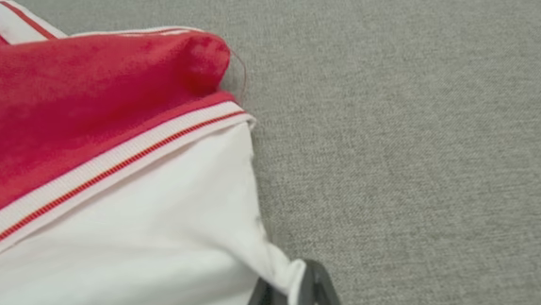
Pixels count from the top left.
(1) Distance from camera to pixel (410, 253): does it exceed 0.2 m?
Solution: Nope.
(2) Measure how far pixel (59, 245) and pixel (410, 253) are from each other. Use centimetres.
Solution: Straight line: 9.9 cm.
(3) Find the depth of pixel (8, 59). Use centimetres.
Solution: 14.7 cm, roughly.
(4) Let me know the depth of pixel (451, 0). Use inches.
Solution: I'd estimate 9.7 in.
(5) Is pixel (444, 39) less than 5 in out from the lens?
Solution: Nope.
